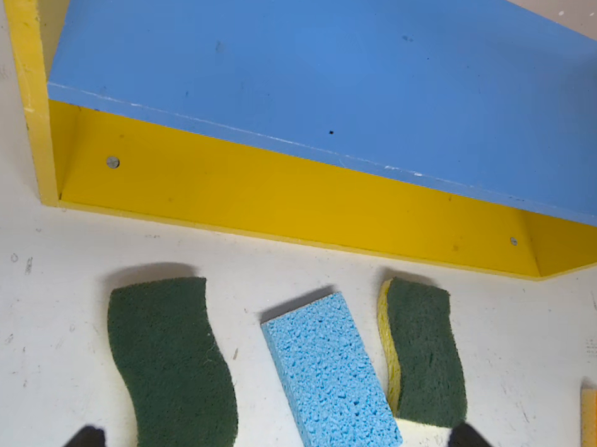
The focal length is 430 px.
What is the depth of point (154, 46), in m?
0.226
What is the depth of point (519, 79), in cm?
35.5
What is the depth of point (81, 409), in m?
0.277
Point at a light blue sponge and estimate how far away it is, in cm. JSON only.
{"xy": [336, 396], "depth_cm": 32.9}
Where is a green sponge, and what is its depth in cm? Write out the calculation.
Location: (168, 357)
Edge pixels: (126, 383), (227, 366)
Span in the image = √((227 − 126)² + (383 − 366)²) = 102 px
True span ≈ 6.6 cm
Distance from the camera = focal length × true span ÷ span in the image = 430 × 6.6 ÷ 102 = 27.8 cm
